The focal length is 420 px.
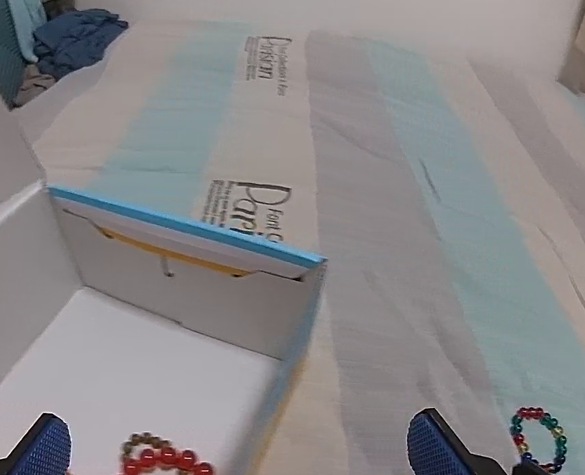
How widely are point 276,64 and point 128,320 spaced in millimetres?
685

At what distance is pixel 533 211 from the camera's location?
0.584 meters

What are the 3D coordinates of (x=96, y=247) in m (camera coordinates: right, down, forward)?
(-0.159, 0.004, 0.318)

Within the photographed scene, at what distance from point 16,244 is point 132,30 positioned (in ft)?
2.854

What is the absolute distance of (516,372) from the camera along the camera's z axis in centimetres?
34.8

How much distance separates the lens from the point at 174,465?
243 mm

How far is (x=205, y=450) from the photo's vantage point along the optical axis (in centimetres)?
26.2

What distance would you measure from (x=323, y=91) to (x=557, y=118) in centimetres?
62.2

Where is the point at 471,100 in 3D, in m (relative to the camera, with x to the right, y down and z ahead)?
(0.406, -0.319, 0.858)

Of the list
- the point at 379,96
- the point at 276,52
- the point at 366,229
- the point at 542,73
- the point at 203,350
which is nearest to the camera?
the point at 203,350

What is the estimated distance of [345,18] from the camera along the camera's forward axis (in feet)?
3.337

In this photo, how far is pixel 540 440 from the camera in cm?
29.4

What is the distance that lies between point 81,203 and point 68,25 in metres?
0.826

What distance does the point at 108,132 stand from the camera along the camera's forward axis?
24.20 inches

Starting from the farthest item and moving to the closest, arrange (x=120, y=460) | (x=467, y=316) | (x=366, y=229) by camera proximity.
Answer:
(x=366, y=229), (x=467, y=316), (x=120, y=460)

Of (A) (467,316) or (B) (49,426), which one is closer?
(B) (49,426)

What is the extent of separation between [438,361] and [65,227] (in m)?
0.344

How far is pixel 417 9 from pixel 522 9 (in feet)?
1.100

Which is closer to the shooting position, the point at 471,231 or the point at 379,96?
the point at 471,231

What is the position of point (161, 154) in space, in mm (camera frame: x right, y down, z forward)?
(-184, -124, 577)

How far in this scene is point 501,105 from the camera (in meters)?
0.873

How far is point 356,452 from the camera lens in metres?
0.277

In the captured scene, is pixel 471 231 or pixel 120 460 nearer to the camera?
pixel 120 460
